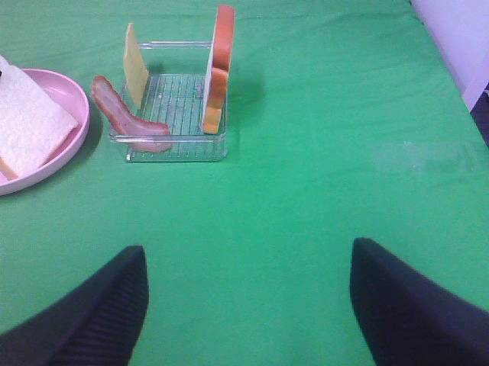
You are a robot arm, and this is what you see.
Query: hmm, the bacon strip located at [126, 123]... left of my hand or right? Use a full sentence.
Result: Horizontally, the bacon strip located at [126, 123] is offset from the gripper to the left.
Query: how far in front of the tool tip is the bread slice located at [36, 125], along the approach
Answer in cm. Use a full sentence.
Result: The approach-axis offset between the TCP and the bread slice located at [36, 125] is 35.7 centimeters.
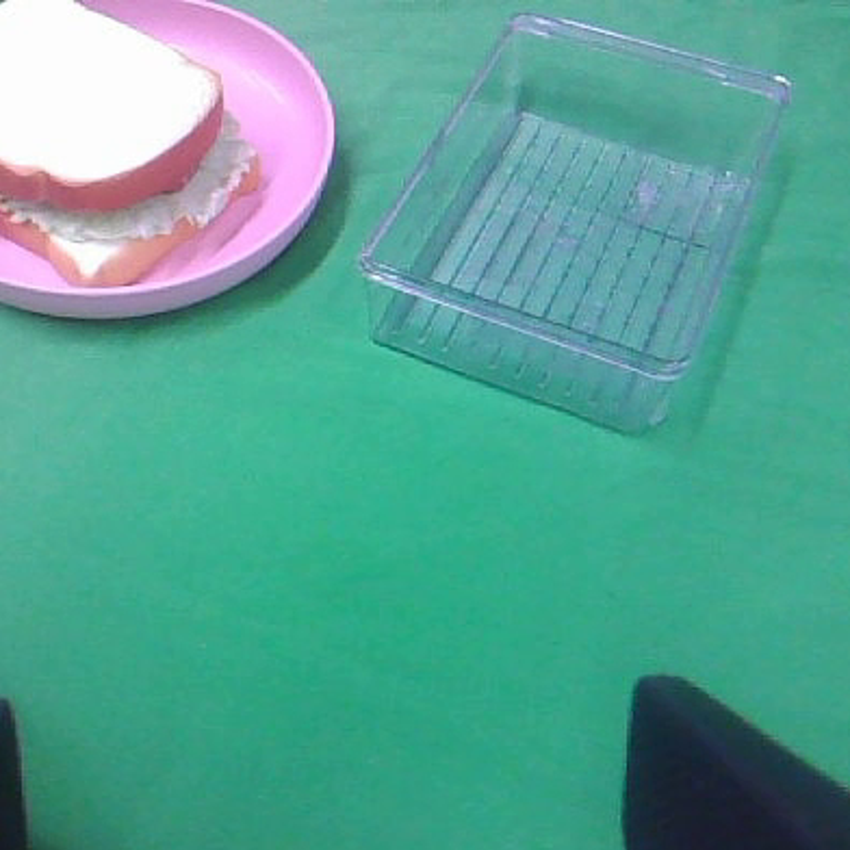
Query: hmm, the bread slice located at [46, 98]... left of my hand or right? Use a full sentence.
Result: Horizontally, the bread slice located at [46, 98] is offset from the gripper to the left.
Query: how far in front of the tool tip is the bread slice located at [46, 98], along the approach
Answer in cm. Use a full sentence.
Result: The approach-axis offset between the TCP and the bread slice located at [46, 98] is 39.9 centimeters.
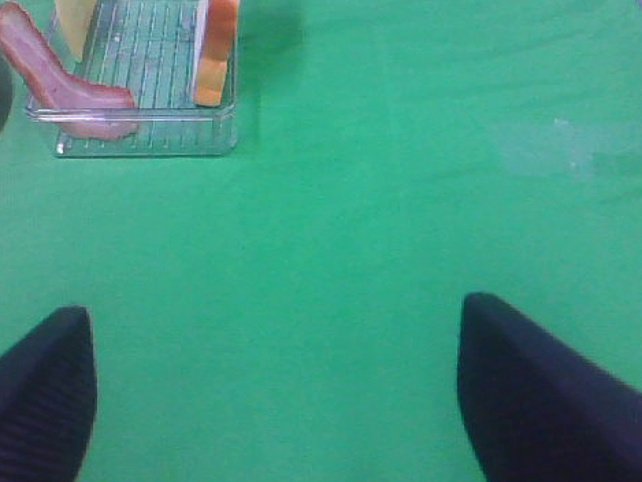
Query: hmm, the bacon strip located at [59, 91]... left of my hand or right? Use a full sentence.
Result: Horizontally, the bacon strip located at [59, 91] is offset from the gripper to the left.
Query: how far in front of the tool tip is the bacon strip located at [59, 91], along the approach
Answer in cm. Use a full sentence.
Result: The approach-axis offset between the TCP and the bacon strip located at [59, 91] is 33.8 centimeters.
